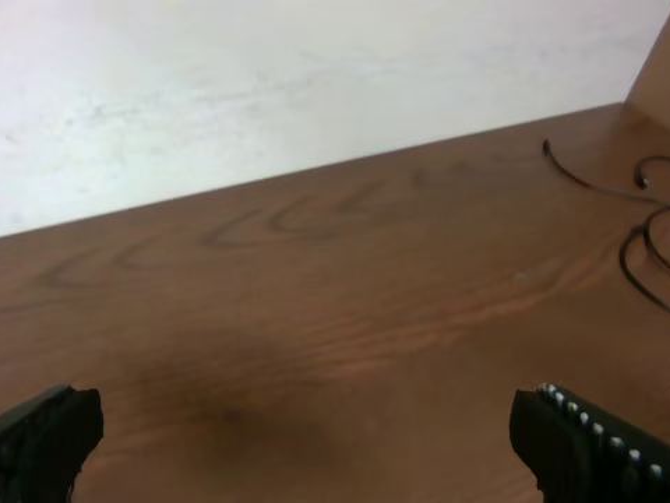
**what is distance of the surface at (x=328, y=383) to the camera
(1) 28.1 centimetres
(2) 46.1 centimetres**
(2) 46.1 centimetres

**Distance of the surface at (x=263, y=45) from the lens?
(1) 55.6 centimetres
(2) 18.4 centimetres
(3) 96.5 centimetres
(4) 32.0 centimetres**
(1) 55.6 centimetres

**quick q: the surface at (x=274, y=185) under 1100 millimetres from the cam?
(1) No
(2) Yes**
(2) Yes

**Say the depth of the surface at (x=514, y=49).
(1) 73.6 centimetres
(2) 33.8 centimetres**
(1) 73.6 centimetres

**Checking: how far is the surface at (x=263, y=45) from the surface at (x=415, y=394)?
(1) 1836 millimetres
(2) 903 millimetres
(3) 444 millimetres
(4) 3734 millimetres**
(3) 444 millimetres

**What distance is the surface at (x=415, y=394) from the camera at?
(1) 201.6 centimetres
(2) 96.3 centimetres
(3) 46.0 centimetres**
(3) 46.0 centimetres

